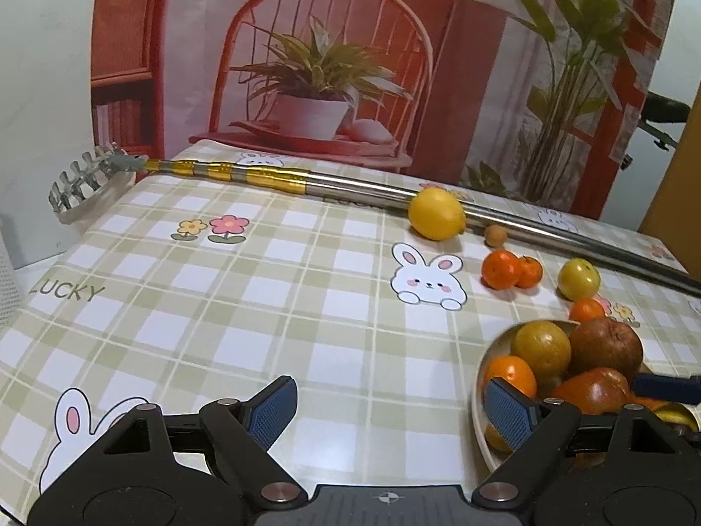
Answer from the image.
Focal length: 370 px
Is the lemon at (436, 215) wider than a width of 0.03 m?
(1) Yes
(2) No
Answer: 1
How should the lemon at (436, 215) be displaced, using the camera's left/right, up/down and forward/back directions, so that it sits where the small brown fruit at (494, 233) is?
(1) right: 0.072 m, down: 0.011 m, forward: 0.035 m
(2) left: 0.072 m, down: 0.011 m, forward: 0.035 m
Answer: 1
